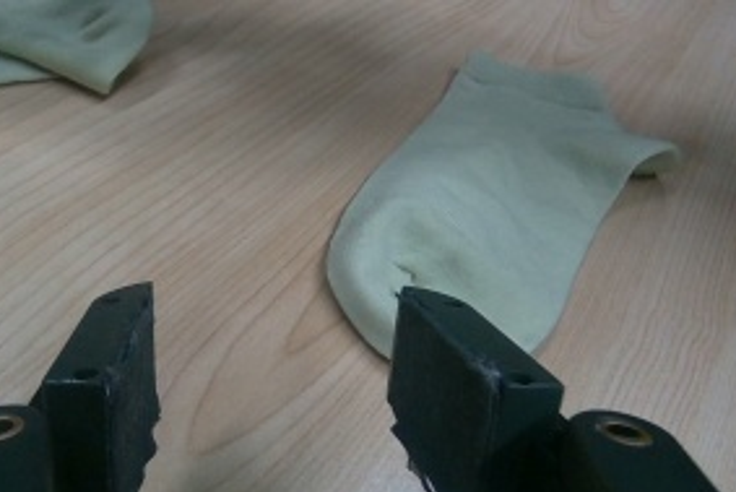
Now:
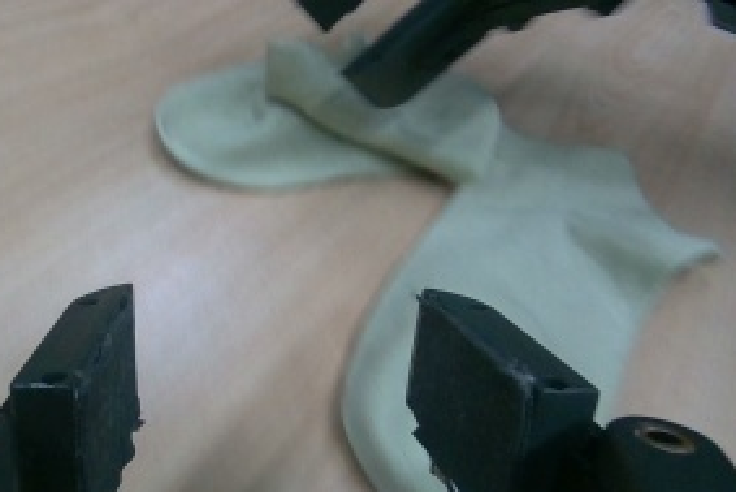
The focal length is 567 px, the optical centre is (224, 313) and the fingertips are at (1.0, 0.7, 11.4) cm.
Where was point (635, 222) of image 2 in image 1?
[602, 132]
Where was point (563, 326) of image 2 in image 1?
[529, 215]
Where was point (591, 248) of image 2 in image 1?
[558, 152]
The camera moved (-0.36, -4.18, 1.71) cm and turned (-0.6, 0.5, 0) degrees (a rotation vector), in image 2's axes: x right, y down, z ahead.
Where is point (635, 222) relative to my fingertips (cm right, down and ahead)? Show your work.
In image 1: (602, 132)
Lens distortion: small
With the camera's turn undone = (602, 132) rotated by (0.6, -0.5, 0) degrees = (596, 126)
Disparity in y = 126 - 222 = -96 px
Pixels from centre = 126 - 313 = -187 px
Depth = (focal length * move down - pixels from centre * move ahead) / disparity = (567 * (-4.18) - (-187) * 1.71) / (-96) = (-2370.06 - (-319.77)) / (-96) = -2050.29 / (-96) = 21.4 cm
Right of the camera: about 15.7 cm
Down from the camera: about -3.5 cm
Offset = (right, down, depth) - fingertips = (15.7, -3.5, 21.4) - (1.0, 0.7, 11.4) = (14.7, -4.2, 10.0) cm
Between the fingers? no
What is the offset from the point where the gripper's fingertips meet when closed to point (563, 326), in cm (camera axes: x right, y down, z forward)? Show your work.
In image 1: (529, 215)
Lens distortion: small
With the camera's turn undone = (529, 215) rotated by (0.6, -0.5, 0) degrees = (523, 209)
Disparity in y = 209 - 326 = -117 px
Pixels from centre = 209 - 313 = -104 px
Depth = (focal length * move down - pixels from centre * move ahead) / disparity = (567 * (-4.18) - (-104) * 1.71) / (-117) = (-2370.06 - (-177.84)) / (-117) = -2192.22 / (-117) = 18.7 cm
Right of the camera = (x - centre x) * depth / focal length = (563 - 224) * 18.7 / 567 = 11.2 cm
Down from the camera = (y - centre y) * depth / focal length = (326 - 313) * 18.7 / 567 = 0.4 cm
Offset = (right, down, depth) - fingertips = (11.2, 0.4, 18.7) - (1.0, 0.7, 11.4) = (10.2, -0.3, 7.3) cm
Between the fingers? no
